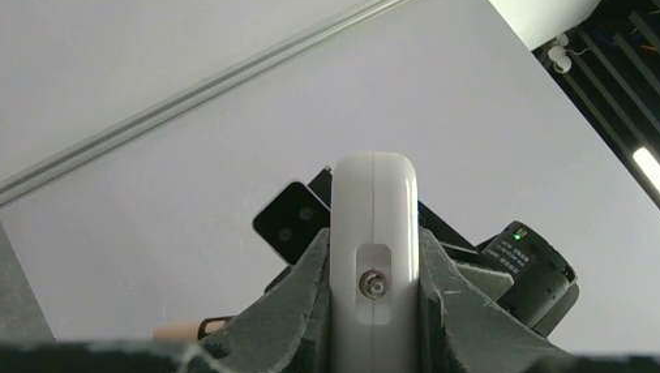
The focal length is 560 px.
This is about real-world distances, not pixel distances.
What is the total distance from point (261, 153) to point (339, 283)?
88.0 centimetres

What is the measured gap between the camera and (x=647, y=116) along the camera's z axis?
236.7 centimetres

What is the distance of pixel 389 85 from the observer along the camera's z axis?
1.015 m

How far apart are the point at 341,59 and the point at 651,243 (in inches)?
25.02

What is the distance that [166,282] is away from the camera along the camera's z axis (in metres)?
0.908

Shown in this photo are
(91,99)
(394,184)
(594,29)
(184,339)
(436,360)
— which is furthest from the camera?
(594,29)

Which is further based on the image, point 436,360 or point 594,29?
point 594,29

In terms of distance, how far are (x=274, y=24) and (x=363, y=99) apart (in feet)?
0.658

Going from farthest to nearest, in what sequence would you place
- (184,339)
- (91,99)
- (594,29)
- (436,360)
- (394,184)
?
(594,29), (91,99), (184,339), (394,184), (436,360)

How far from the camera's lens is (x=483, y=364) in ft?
0.229

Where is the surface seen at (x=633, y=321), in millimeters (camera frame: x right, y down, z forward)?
(495, 221, 875)

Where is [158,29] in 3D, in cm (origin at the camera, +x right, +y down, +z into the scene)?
(-24.3, -22.6, 82.2)

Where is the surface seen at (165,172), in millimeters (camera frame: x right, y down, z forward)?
(-272, -24, 967)

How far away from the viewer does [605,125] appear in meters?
2.626

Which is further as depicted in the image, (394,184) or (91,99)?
(91,99)

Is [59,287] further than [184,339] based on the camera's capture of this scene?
Yes

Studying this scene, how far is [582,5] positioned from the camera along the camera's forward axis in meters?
2.220

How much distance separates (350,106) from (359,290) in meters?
0.911

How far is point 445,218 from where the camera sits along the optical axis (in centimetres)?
93.5

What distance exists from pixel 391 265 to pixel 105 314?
877 mm

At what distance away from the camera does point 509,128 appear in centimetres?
98.6

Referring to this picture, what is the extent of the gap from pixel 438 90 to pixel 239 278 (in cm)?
47.8

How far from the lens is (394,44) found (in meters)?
1.039
